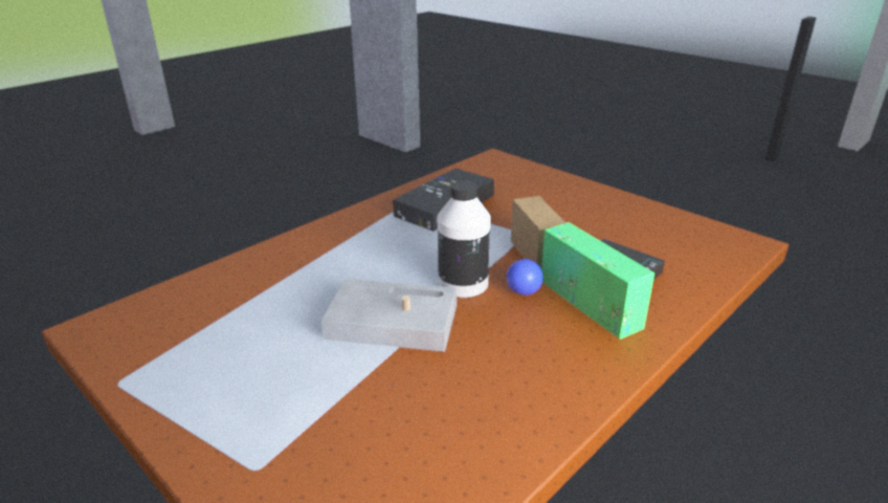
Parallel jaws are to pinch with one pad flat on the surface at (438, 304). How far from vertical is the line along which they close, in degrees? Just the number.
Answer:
0
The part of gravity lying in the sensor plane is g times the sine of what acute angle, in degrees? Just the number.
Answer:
60
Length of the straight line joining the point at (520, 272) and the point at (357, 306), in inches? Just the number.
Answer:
7.6
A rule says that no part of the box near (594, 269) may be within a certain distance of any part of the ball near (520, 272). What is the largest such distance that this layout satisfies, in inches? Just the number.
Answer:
0.4
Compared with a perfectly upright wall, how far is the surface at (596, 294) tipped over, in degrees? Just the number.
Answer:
0
